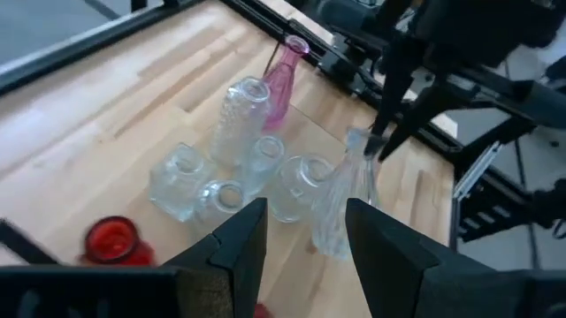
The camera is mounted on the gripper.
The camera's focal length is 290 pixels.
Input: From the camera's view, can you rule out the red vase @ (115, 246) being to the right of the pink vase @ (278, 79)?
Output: yes
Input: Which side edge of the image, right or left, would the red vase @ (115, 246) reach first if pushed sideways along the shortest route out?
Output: left
